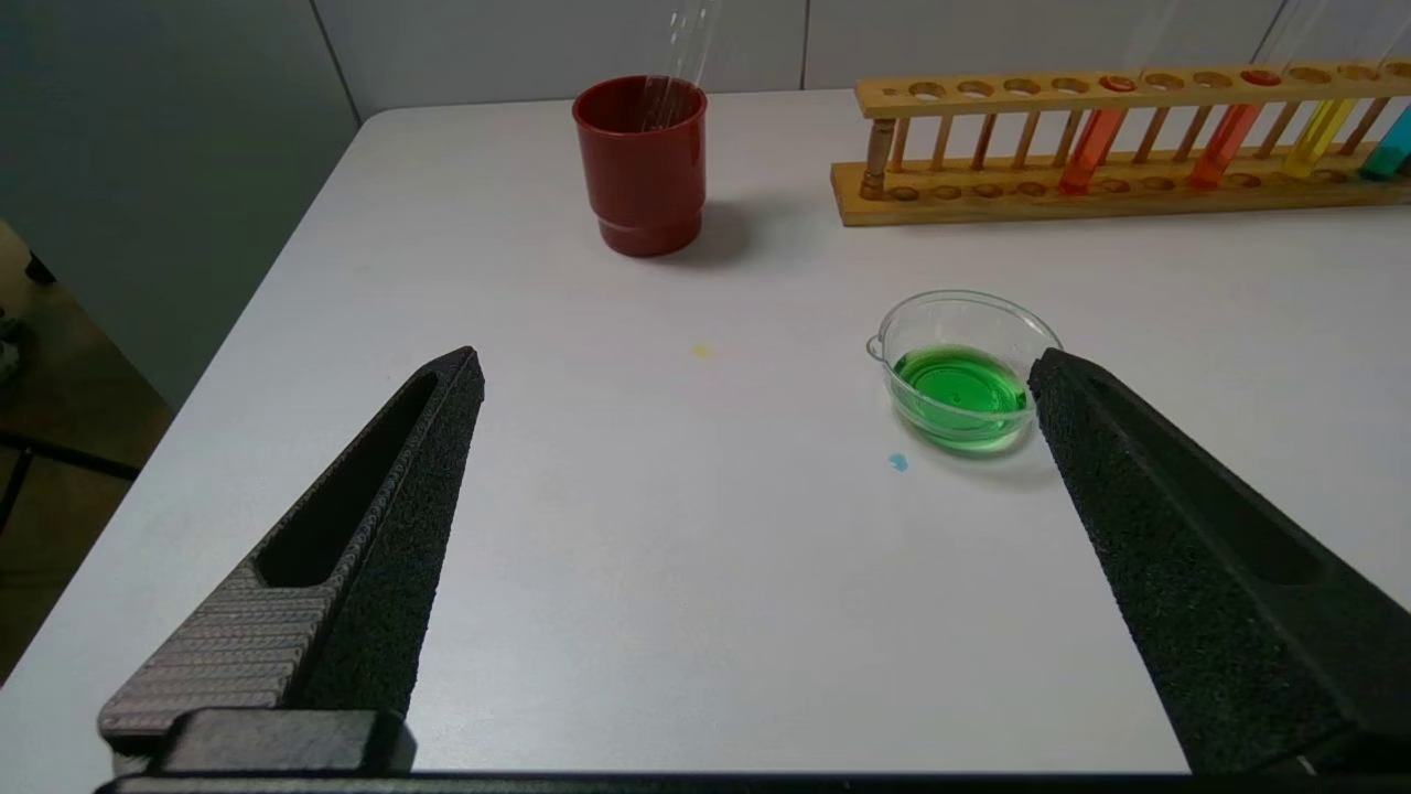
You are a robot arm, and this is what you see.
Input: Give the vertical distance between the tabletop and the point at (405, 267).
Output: 0 mm.
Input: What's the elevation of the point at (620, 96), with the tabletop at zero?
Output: 76 mm.
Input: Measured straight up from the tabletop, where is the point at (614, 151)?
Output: 71 mm.
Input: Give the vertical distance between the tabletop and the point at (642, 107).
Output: 67 mm.
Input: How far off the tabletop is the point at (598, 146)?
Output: 73 mm.
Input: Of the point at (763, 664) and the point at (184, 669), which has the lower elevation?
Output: The point at (763, 664).
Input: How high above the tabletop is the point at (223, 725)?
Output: 224 mm.
